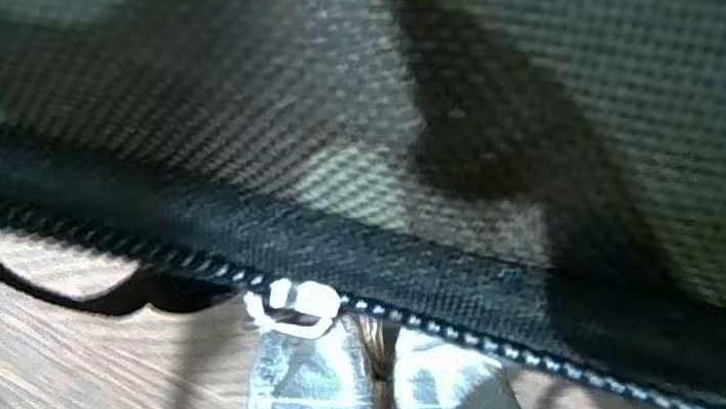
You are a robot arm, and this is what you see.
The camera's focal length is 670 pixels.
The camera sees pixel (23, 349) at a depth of 0.325 m.
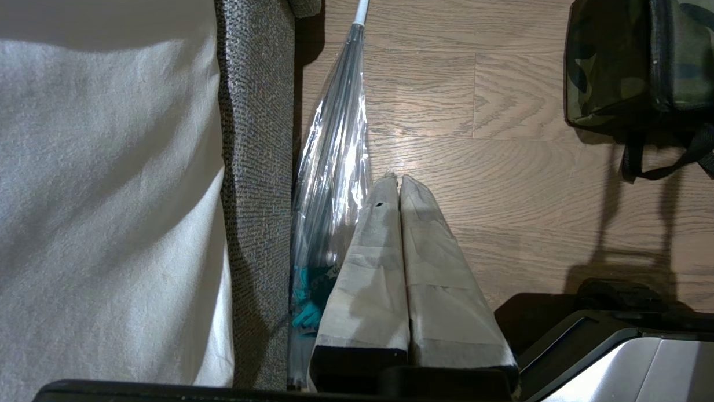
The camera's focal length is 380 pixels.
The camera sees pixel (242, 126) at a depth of 0.285 m.
